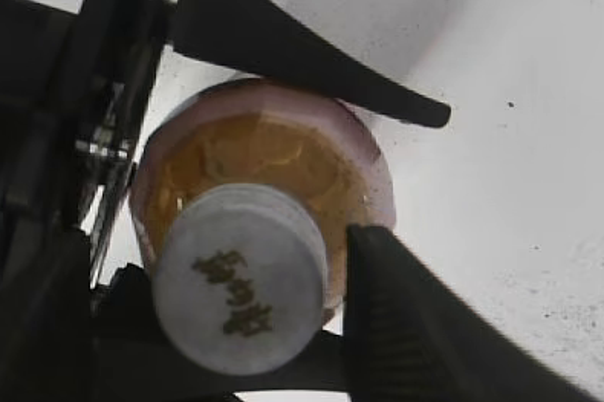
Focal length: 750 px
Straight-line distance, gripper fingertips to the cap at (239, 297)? From the end effector fingertips to the cap at (239, 297) it is 0.005 meters.
